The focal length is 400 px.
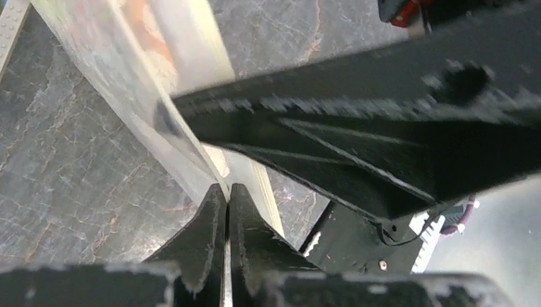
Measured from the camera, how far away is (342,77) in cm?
8.6

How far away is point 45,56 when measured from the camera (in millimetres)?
300

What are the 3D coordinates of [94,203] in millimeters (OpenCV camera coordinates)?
(-134, 38, 293)

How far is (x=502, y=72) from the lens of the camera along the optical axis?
0.227ft

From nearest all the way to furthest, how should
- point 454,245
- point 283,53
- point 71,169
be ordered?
point 71,169 < point 283,53 < point 454,245

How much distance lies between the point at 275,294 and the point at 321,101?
59 millimetres

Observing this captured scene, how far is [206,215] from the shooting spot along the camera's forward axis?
110mm

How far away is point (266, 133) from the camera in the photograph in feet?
0.376

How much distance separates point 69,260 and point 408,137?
0.258m

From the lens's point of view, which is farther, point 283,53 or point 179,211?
point 283,53

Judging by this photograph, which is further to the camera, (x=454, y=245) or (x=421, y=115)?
(x=454, y=245)

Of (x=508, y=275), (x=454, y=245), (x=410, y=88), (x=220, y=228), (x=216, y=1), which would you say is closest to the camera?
(x=410, y=88)

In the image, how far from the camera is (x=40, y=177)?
0.278m

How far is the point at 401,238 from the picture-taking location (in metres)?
0.440

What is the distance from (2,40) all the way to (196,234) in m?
0.195

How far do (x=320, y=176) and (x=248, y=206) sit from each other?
0.079 ft

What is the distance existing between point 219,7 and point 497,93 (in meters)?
0.370

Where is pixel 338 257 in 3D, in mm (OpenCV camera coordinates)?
(64, 100, 395)

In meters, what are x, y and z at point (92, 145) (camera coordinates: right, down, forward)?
(-0.140, -0.006, 0.303)

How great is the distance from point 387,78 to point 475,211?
508 mm

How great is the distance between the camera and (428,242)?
1.526 ft

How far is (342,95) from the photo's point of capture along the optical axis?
8.5 centimetres

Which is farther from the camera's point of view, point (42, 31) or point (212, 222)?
point (42, 31)
